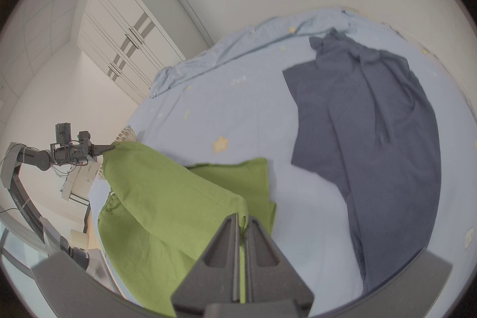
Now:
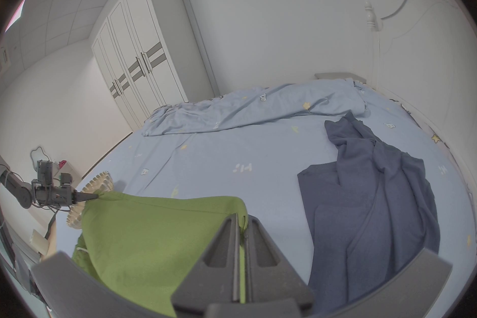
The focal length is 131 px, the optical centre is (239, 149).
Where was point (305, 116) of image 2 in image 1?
[292, 38]
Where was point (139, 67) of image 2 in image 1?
[131, 42]
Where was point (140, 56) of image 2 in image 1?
[129, 32]
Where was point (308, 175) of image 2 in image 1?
[291, 69]
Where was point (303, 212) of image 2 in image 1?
[288, 91]
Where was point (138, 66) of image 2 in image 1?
[129, 42]
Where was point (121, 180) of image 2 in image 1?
[141, 130]
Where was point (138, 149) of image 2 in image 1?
[150, 107]
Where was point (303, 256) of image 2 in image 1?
[290, 116]
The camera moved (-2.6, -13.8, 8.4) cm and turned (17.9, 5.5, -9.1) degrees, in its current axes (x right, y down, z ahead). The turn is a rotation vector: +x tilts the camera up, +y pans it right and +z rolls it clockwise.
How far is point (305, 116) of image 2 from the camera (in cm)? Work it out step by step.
Same point in image 1: (292, 38)
Lens distortion: too large to triangulate
Depth by eye ~ 46.9 cm
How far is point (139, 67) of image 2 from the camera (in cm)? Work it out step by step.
Same point in image 1: (131, 42)
Lens distortion: too large to triangulate
Depth by eye ~ 106.7 cm
